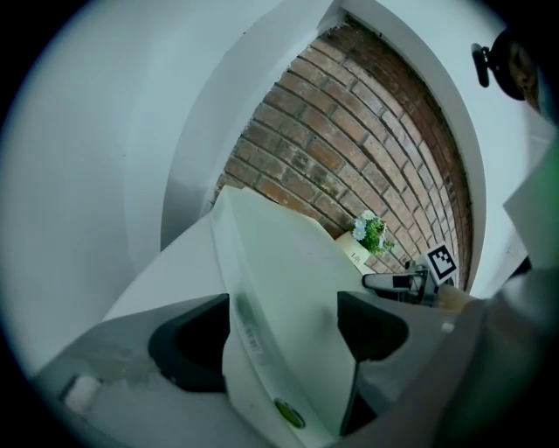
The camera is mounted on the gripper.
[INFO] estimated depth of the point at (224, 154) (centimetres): 32.4
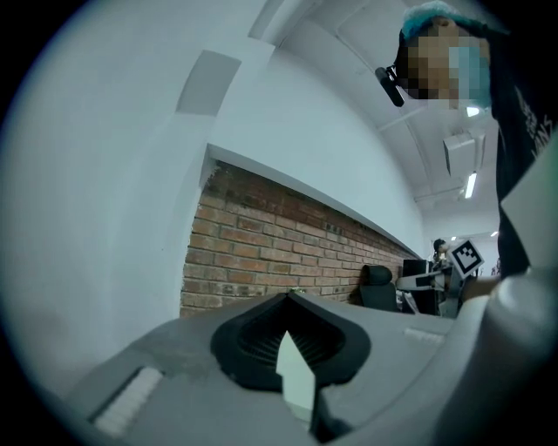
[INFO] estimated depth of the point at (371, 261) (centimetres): 107.1
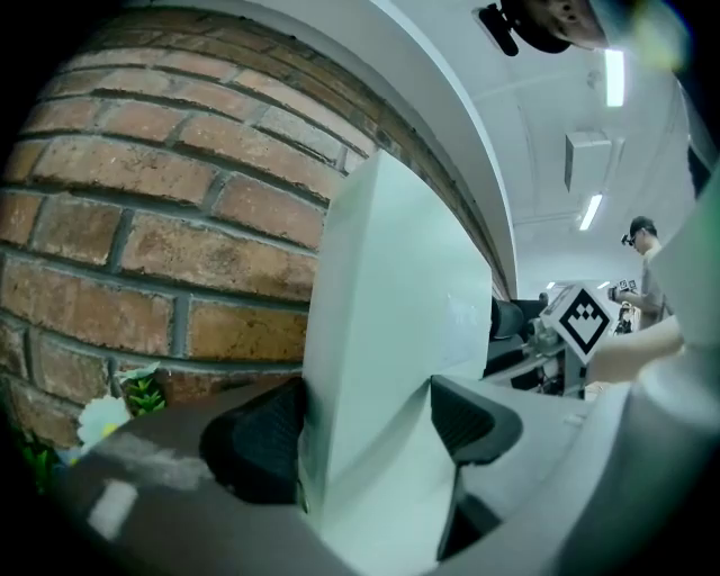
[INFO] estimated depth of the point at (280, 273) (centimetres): 14.4
